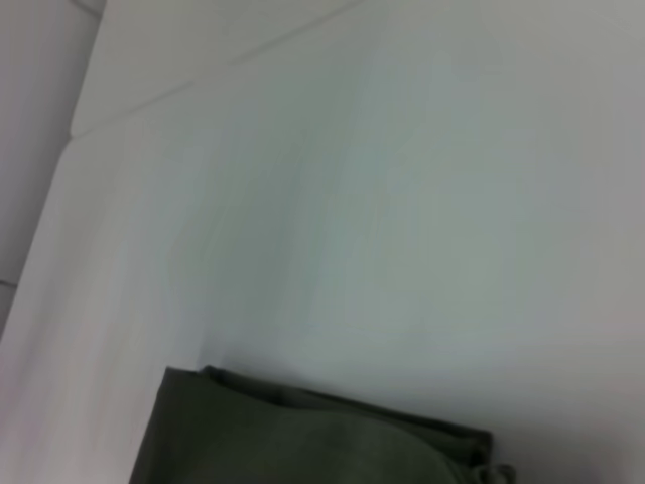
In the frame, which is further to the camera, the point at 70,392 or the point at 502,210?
the point at 70,392

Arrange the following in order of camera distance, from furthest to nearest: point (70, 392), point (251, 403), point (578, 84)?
point (70, 392) > point (251, 403) > point (578, 84)

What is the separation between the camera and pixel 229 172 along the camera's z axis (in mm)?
496

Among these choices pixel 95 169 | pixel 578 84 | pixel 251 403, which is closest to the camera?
pixel 578 84

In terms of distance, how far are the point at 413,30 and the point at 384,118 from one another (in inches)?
2.36

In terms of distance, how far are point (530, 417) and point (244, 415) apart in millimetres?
160

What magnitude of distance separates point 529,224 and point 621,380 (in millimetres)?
81

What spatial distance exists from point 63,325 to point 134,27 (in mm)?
391

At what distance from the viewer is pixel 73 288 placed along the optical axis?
65.2 cm

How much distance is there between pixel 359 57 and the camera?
419 mm

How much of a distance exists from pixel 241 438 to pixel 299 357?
5.7 centimetres

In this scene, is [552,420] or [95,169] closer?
[552,420]

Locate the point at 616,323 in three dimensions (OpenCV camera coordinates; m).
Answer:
(0.113, 0.031, 0.242)

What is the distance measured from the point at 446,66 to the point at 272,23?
22.2 centimetres

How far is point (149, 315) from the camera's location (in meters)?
0.515

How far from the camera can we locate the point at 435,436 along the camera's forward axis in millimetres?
270

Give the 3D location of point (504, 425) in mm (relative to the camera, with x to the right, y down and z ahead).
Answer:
(74, 76, 260)

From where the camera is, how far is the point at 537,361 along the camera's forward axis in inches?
10.21

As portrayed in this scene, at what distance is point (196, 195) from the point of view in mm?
524

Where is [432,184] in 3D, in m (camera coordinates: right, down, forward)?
(0.057, -0.033, 0.334)

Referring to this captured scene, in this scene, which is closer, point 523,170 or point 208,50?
point 523,170

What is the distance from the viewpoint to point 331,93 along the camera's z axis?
430mm

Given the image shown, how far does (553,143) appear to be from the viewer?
288mm
